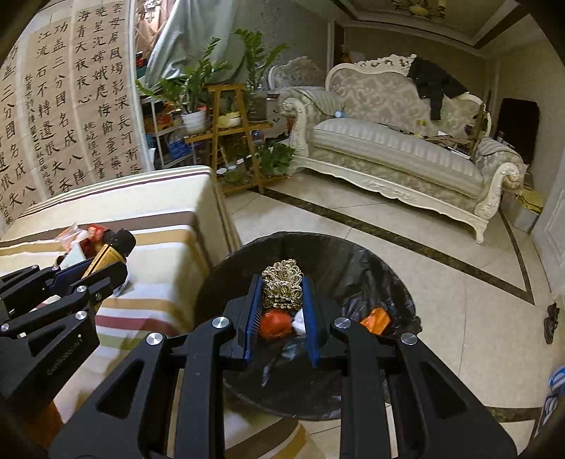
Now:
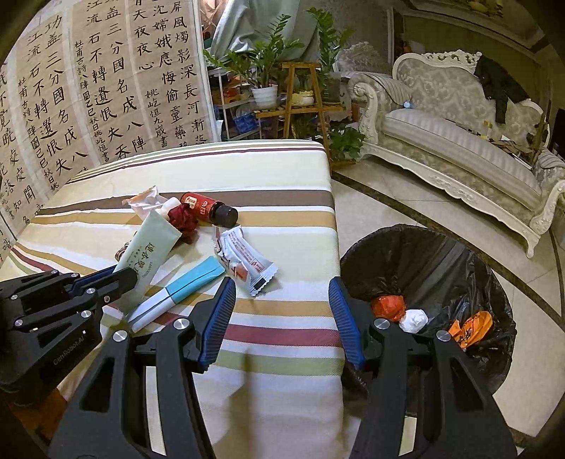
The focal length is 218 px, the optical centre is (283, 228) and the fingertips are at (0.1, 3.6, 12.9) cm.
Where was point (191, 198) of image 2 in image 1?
[92, 228]
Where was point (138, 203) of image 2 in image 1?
[64, 235]
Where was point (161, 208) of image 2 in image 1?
[76, 238]
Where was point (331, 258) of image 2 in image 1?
[171, 266]
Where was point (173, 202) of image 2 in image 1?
[84, 232]
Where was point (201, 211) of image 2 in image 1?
[97, 237]
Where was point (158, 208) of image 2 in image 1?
[74, 238]
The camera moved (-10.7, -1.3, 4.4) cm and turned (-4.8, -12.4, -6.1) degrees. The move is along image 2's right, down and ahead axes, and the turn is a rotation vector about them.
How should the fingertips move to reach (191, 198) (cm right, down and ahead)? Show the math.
Same point in image 1: (92, 228)
Lens distortion: too large to triangulate
Estimated depth ≈ 21.6 cm
Right of the camera ≈ -9.7 cm
Down from the camera ≈ -3.2 cm
Offset = (right, down, depth) - fingertips = (-9.7, -3.2, 21.6) - (0.1, 3.6, 12.9) = (-9.8, -6.8, 8.7) cm
Would closing now pinch that exact spot? no
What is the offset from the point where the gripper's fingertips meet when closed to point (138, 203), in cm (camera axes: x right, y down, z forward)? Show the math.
Same point in image 1: (64, 235)
Lens distortion: too large to triangulate
Estimated depth ≈ 23.1 cm
Right of the camera ≈ -18.3 cm
Down from the camera ≈ -3.2 cm
Offset = (right, down, depth) - fingertips = (-18.3, -3.2, 23.1) - (0.1, 3.6, 12.9) = (-18.4, -6.8, 10.2) cm
Would closing now pinch that exact spot? no
